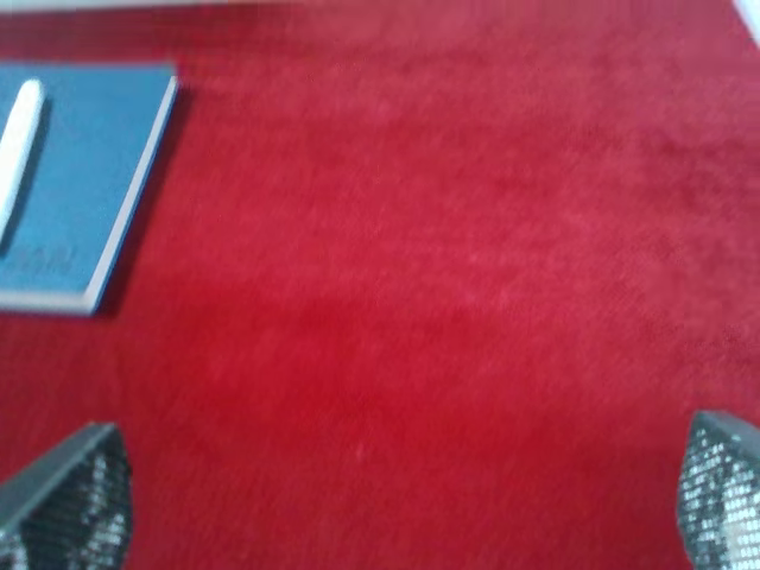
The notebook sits 16 inches from the gripper's fingertips.
